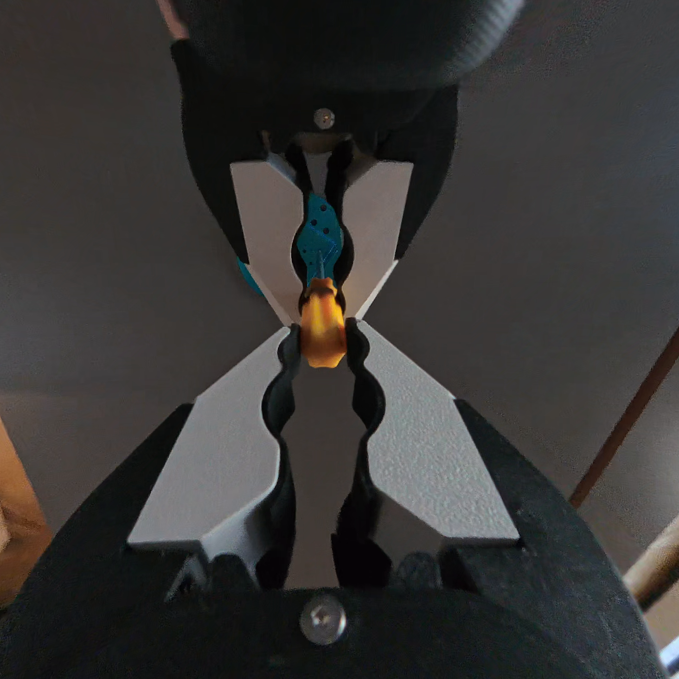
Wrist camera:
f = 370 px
Kindly provide the distance between the handle @ (320,342) and the spot at (534,445). Use millimetres. Answer in a sentence.
Answer:
The vector from the handle @ (320,342) to the spot at (534,445) has a length of 354 mm.
Which object has the greater depth, the spot at (534,445) or the spot at (413,200)? Answer in a sentence.
Answer:
Of the two, the spot at (534,445) and the spot at (413,200), the farther is the spot at (534,445).
What is the depth value of the handle @ (320,342) (millimetres)? Answer in a sentence.
Answer:
The distance between the lens and the handle @ (320,342) is 139 mm.
Quick one: the spot at (82,508) or the spot at (119,233), which is farther out from the camera? Answer in a sentence.
Answer:
Comparing how far the spot at (119,233) and the spot at (82,508) are from the camera, the farther is the spot at (119,233).
